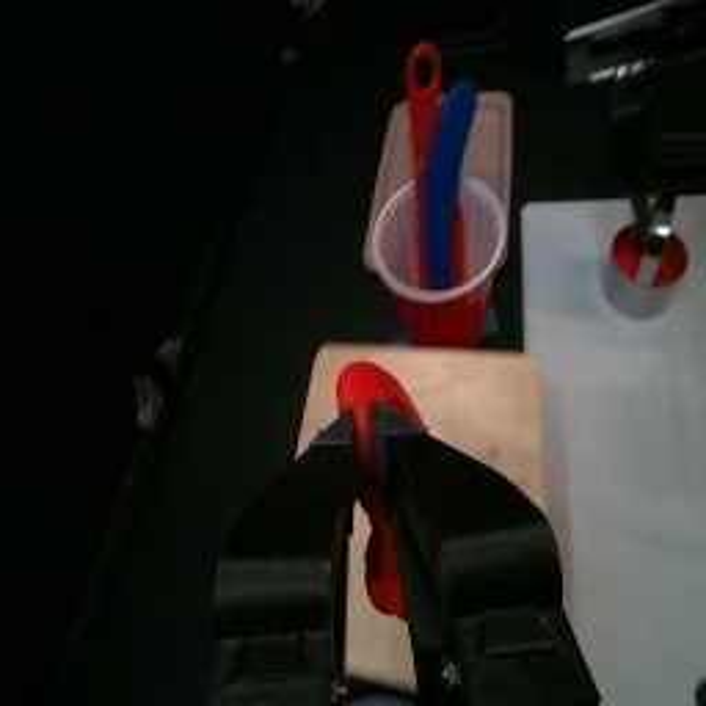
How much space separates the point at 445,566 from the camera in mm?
72

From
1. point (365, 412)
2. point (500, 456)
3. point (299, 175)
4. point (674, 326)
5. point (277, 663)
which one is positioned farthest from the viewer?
point (299, 175)

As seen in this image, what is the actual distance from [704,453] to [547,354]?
0.136 meters

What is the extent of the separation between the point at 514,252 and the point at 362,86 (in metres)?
0.360

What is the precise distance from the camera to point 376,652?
25.2 cm

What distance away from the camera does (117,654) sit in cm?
42.3

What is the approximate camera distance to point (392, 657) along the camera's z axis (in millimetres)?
249

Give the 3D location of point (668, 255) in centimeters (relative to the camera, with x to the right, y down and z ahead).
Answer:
(29.7, -6.9, 40.0)

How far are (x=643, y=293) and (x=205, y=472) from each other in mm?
464

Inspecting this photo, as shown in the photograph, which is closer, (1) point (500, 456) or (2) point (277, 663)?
(2) point (277, 663)

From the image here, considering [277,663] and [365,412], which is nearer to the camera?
[277,663]

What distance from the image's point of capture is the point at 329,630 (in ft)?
0.232

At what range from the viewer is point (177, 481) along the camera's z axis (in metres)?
0.486

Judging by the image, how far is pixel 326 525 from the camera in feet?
0.259

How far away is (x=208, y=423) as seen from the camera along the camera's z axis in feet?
1.656

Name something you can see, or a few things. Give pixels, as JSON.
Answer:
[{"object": "blue knife", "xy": [450, 153]}, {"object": "red knife", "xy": [420, 97]}]

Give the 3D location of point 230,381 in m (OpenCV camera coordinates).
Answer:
(-0.148, 0.026, 0.520)

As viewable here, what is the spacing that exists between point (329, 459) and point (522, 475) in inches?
8.26
